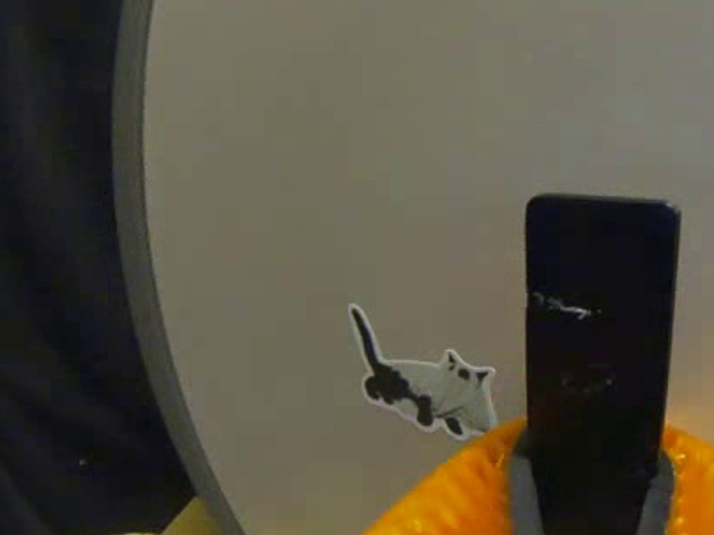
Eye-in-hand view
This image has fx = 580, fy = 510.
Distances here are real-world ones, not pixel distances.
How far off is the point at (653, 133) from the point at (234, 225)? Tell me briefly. Looks like 13.6 centimeters.
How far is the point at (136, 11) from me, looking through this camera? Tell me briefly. Roughly 18.9 centimeters from the viewpoint.
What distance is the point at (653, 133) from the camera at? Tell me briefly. Around 11.9 centimeters.
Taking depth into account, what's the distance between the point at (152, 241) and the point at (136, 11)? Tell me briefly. Estimated: 9.6 centimeters.
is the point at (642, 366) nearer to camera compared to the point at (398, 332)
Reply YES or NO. YES
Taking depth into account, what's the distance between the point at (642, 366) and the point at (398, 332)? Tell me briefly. Roughly 8.6 centimeters.
